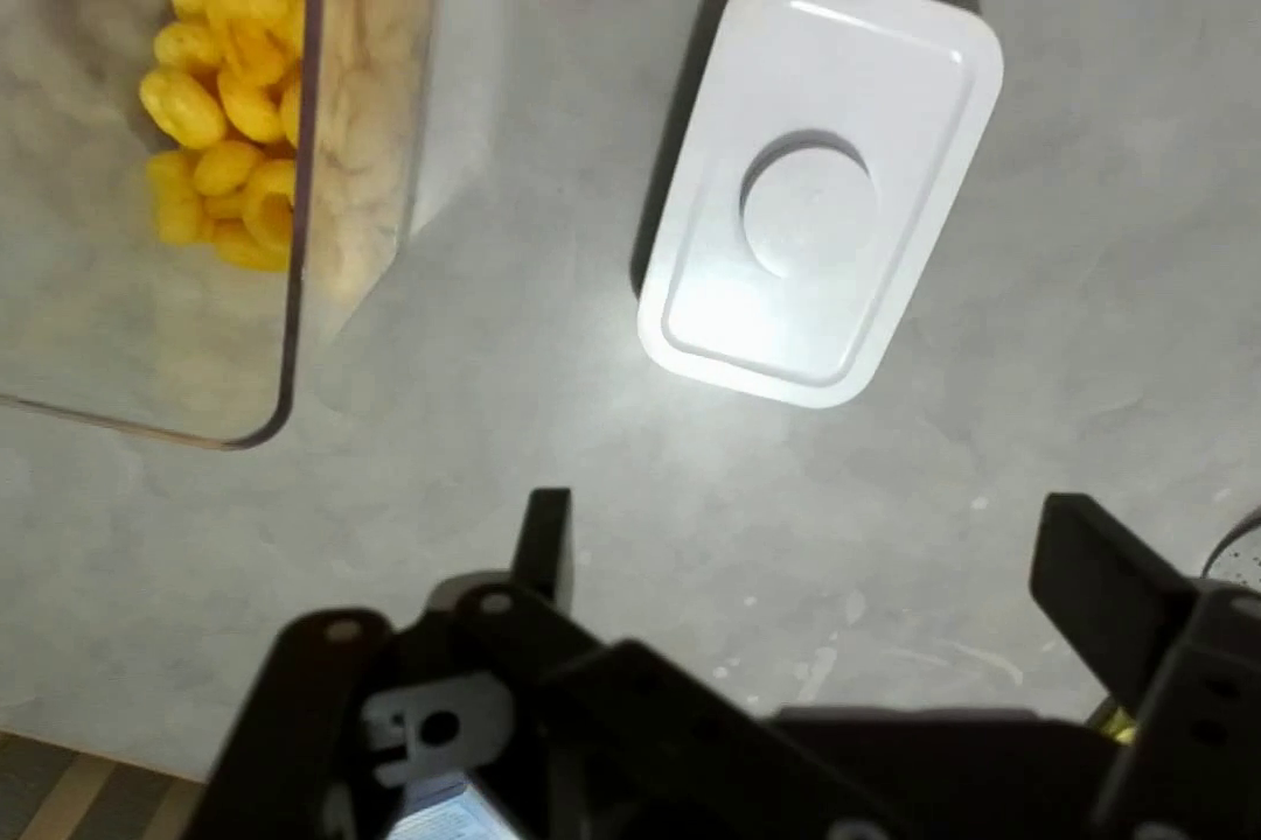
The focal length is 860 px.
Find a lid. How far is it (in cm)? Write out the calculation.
Location: (850, 83)
Endpoints: (682, 148), (940, 229)
Size in pixels = sqrt((940 - 682)**2 + (229 - 148)**2) = 270 px
Real size ~ 11.7 cm
Distance from the camera = focal length * real size / size in pixels = 860 * 11.7 / 270 = 37.3 cm
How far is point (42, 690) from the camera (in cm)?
51.0
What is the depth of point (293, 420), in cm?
42.2
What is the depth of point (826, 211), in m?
0.369
